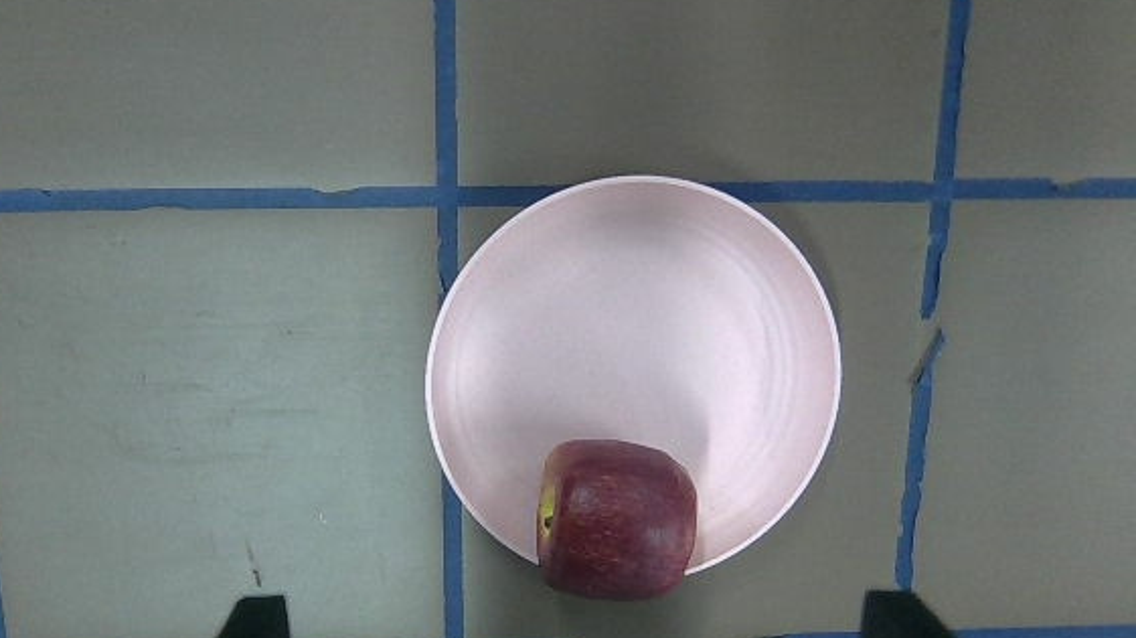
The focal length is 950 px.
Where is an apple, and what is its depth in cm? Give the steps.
Position in the image: (614, 519)
Edge pixels: (613, 598), (622, 442)
Span in pixels = √((622 - 613)² + (598 - 442)²) = 156 px
Real span ≈ 7.0 cm
Distance from the camera = focal length × real span / span in pixels = 950 × 7.0 / 156 = 42.6 cm
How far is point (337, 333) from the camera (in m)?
0.47
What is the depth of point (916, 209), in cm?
46.3
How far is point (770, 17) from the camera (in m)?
0.44
